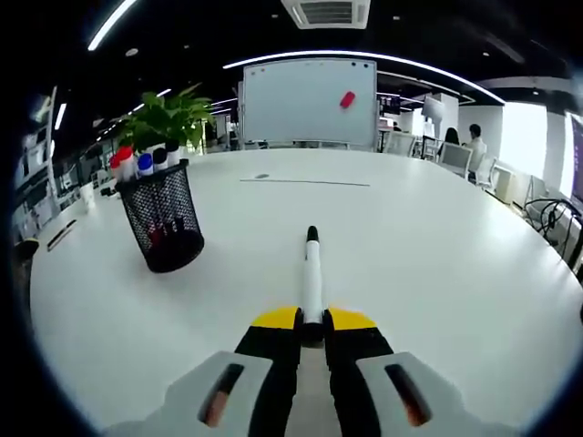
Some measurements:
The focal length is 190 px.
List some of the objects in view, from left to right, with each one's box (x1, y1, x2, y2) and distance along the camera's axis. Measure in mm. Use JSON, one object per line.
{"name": "black mesh pen holder", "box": [116, 159, 204, 273], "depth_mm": 137}
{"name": "whiteboard", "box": [242, 58, 377, 147], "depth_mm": 1039}
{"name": "red whiteboard eraser", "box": [340, 91, 355, 108], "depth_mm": 997}
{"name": "white office chair", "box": [384, 132, 416, 157], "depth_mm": 2054}
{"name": "white office chair", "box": [423, 140, 443, 162], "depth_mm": 2727}
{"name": "white office chair", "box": [438, 142, 473, 179], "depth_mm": 1798}

